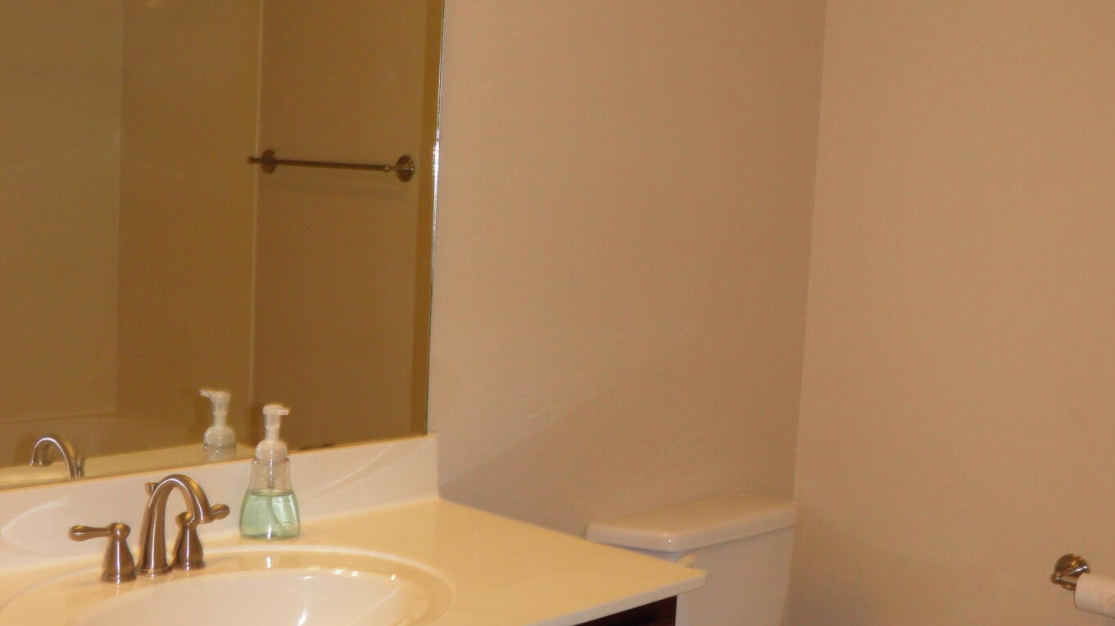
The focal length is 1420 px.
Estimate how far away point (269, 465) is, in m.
2.09
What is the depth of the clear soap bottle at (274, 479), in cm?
212.4
